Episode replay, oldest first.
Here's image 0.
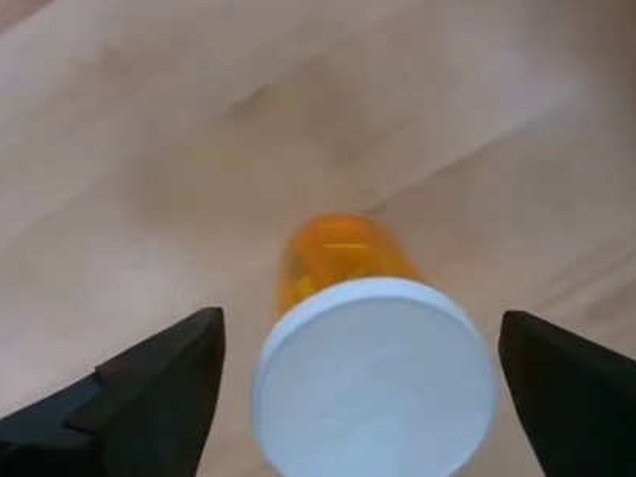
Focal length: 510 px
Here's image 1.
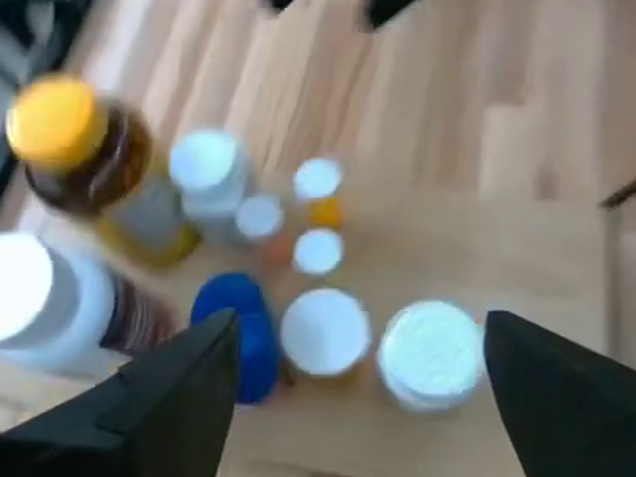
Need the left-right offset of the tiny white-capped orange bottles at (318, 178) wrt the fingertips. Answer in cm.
Left 1.6 cm
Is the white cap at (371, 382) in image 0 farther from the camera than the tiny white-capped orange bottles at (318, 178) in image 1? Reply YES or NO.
NO
